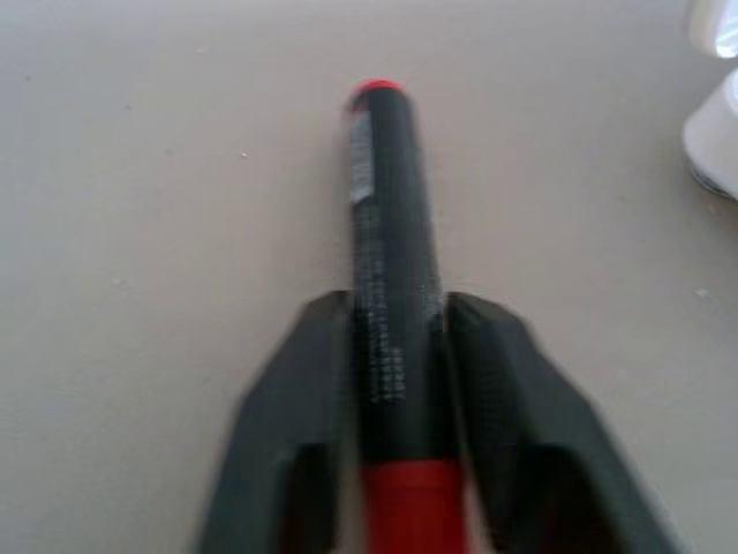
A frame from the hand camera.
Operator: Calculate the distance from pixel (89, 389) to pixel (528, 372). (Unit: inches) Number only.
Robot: 3.4
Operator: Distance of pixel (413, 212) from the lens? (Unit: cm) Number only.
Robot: 9.8
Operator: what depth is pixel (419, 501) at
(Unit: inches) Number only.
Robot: 2.9
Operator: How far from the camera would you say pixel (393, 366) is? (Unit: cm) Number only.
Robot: 8.1
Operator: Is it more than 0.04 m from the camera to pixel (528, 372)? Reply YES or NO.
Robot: YES
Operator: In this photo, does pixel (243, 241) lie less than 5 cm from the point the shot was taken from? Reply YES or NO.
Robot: NO
